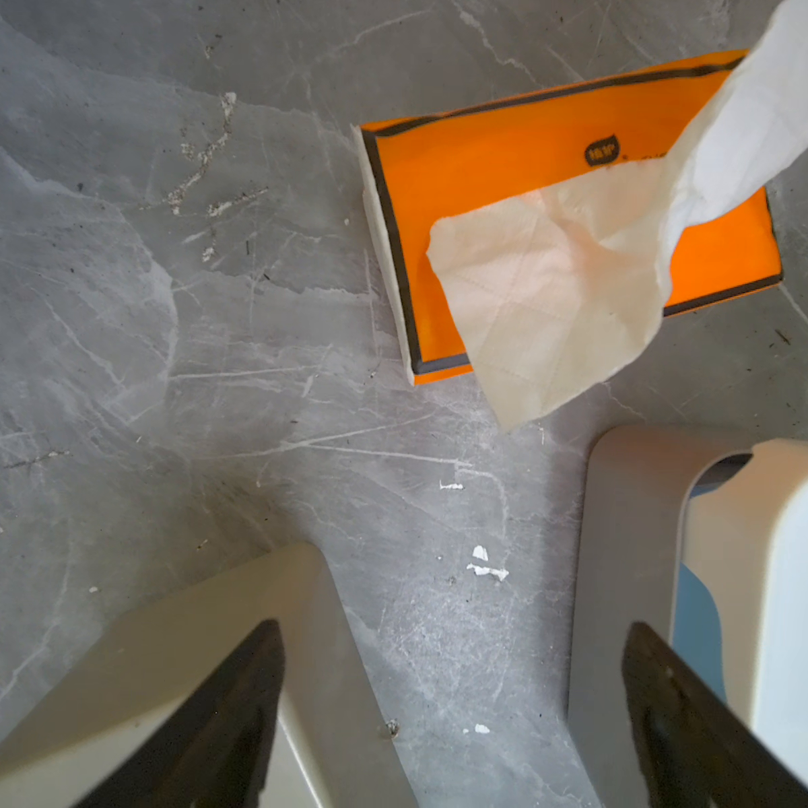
In a left-right mirrored copy of this photo, which side shows the tissue paper @ [548, 264], left or right? Answer: Left.
Which border of the frame, left or right, lies furthest from the tissue paper @ [548, 264]? Answer: Left.
